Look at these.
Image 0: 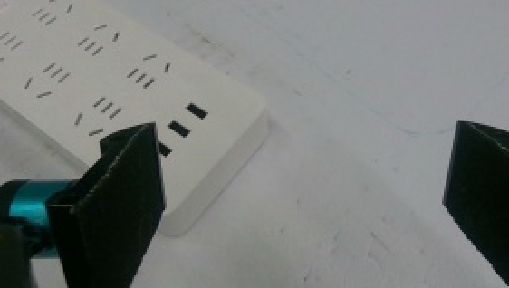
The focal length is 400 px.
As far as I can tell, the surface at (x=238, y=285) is 19.0 cm from the camera.
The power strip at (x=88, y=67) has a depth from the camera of 22.9 cm.
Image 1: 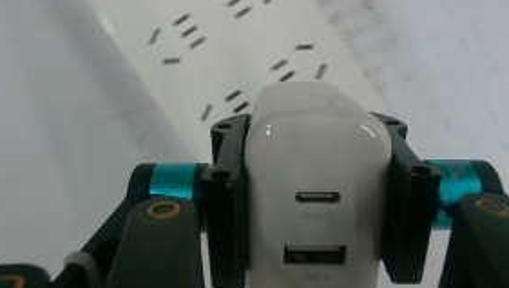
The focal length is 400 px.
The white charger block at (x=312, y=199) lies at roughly 9.1 cm from the camera.
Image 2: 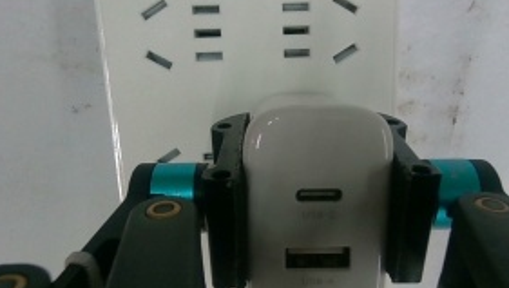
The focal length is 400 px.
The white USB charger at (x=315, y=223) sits 9.1 cm from the camera.
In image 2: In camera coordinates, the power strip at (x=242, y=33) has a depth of 11.3 cm.
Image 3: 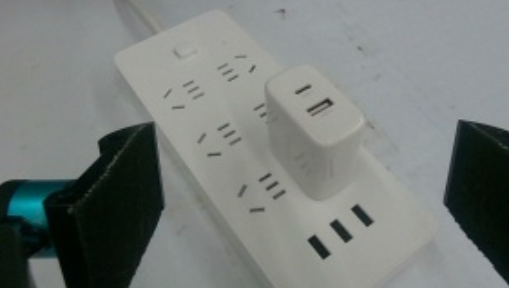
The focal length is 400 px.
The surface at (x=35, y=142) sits 26.6 cm from the camera.
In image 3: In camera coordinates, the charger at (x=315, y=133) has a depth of 16.2 cm.
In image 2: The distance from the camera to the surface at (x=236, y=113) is 11.7 cm.
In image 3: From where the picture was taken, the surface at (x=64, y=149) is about 26.1 cm away.
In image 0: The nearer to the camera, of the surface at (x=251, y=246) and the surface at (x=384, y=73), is the surface at (x=251, y=246).
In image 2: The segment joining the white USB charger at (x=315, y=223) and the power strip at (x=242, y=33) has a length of 5.7 cm.
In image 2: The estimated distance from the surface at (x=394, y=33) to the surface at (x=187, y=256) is 8.7 cm.
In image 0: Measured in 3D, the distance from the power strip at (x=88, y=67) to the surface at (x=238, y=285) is 14.7 cm.
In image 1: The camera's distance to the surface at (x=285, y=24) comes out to 18.1 cm.
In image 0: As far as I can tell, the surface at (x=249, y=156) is 22.3 cm from the camera.
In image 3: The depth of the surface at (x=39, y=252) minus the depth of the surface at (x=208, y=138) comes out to -14.4 cm.
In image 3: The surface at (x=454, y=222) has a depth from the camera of 21.6 cm.
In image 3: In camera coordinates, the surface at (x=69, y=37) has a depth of 32.7 cm.
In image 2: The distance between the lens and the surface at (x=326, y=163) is 8.8 cm.
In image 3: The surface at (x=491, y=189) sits 9.0 cm from the camera.
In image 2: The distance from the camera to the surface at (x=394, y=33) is 11.3 cm.
